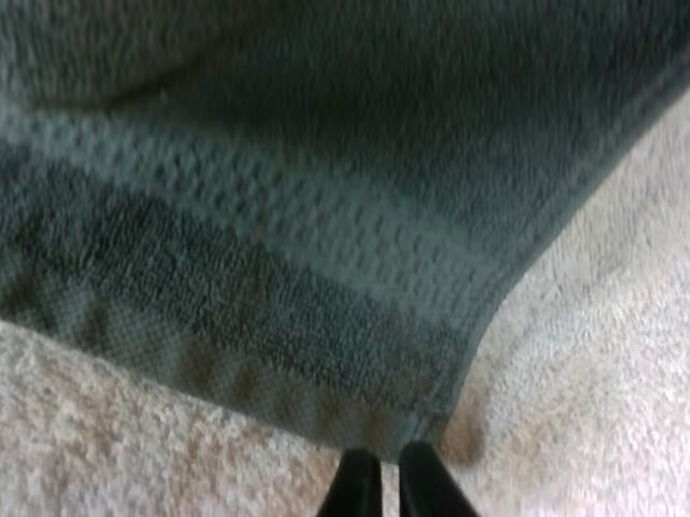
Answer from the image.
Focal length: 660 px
The image puts point (8, 457) at a depth of 15.9 cm.
